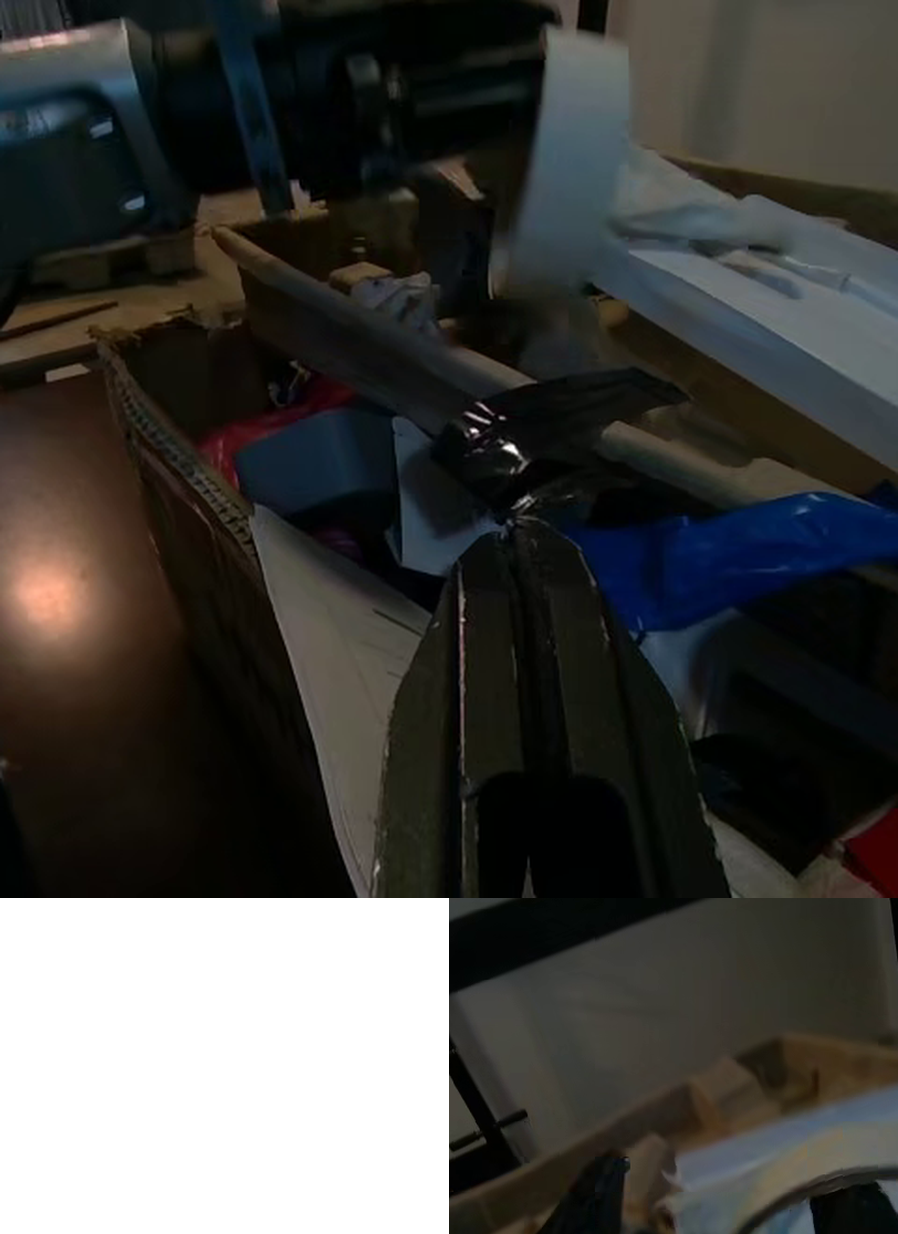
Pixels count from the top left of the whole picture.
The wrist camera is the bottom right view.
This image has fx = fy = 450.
Q: Which is the more faraway one, the surface at (887, 1226) or the surface at (620, 1167)?
A: The surface at (620, 1167)
Q: Let me know the depth of the surface at (860, 1208).
A: 7.7 centimetres
Q: Distance of the surface at (813, 1176) from the lens?
A: 8.4 centimetres
Q: In this picture, how far from the camera is the surface at (867, 1196)?
A: 7.8 centimetres
Q: depth from camera for the surface at (856, 1199)
A: 7.8 centimetres
Q: Find the depth of the surface at (830, 1151).
A: 8.6 centimetres
Q: Checking: how far is the surface at (867, 1196) from the surface at (860, 1208)?
A: 0.3 centimetres
Q: distance the surface at (887, 1226) and the surface at (856, 1199)
A: 0.6 centimetres
